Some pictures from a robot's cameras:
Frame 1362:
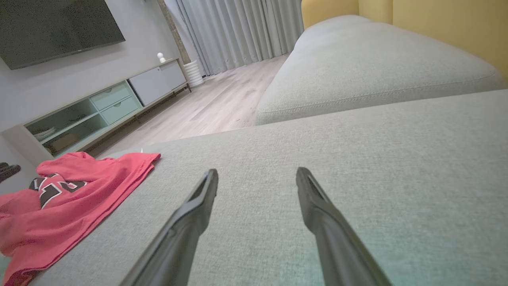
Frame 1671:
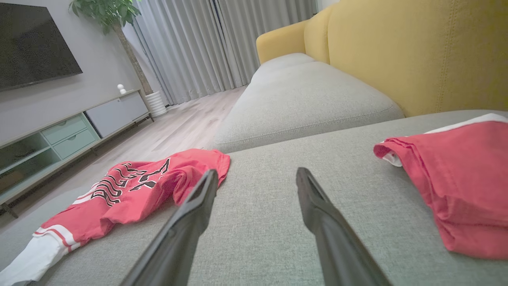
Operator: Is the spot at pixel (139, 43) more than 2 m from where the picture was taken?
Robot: Yes.
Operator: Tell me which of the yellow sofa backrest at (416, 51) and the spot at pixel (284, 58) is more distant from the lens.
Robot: The farther one is the spot at pixel (284, 58).
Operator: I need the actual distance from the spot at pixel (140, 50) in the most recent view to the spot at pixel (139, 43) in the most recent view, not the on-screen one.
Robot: ~0.11 m
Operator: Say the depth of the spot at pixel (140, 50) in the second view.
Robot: That's 3.38 m.
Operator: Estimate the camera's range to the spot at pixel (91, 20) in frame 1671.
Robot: Close to 2.50 m.
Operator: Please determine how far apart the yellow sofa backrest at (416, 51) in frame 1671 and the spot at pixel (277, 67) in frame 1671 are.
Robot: Estimated: 1.24 m.
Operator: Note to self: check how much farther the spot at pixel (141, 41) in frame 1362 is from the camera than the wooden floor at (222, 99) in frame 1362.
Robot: Approximately 0.52 m.
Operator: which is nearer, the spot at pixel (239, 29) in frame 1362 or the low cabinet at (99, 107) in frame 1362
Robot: That's the low cabinet at (99, 107) in frame 1362.
